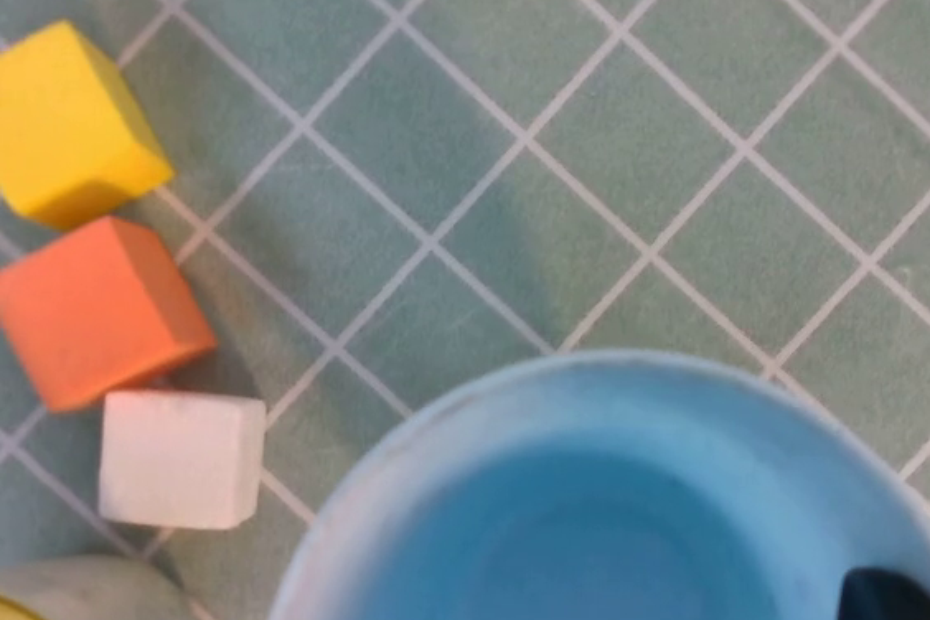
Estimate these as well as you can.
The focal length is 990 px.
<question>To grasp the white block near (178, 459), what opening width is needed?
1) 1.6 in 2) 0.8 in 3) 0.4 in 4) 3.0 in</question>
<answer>1</answer>
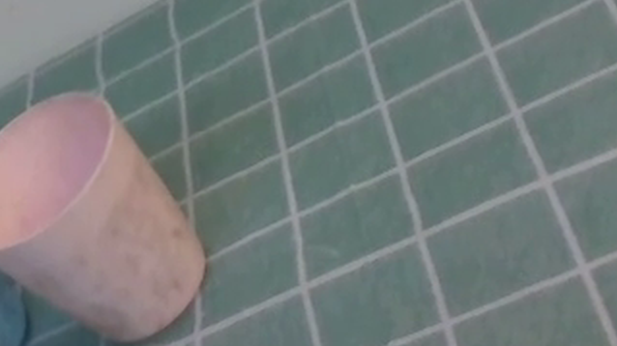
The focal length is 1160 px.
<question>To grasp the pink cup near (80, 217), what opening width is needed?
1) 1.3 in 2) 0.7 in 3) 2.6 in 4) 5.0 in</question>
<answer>3</answer>
